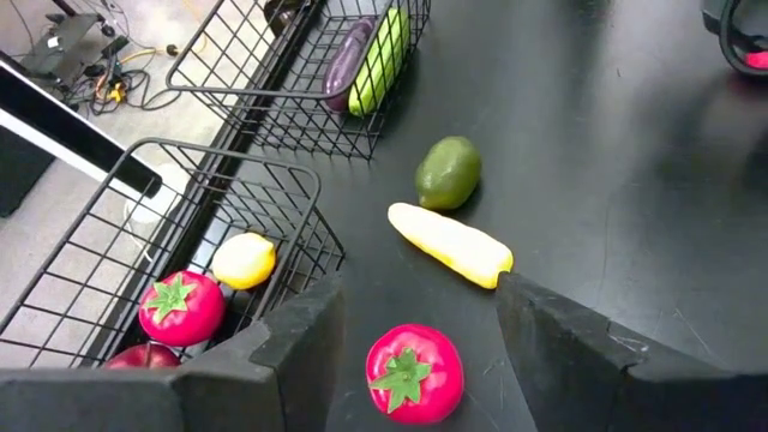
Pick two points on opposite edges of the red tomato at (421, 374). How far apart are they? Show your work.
Real size ≈ 6.6 cm
Endpoints: (366, 374), (462, 374)
Apparent size = 462 - 366 = 96 px
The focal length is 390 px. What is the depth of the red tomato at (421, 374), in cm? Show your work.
Distance = focal length * real size / apparent size = 390 * 6.6 / 96 = 26.8 cm
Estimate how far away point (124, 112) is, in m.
2.238
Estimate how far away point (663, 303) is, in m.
0.289
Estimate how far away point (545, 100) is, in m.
0.401
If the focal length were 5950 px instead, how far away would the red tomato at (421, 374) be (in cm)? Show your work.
Distance = focal length * real size / apparent size = 5950 * 6.6 / 96 = 409.1 cm
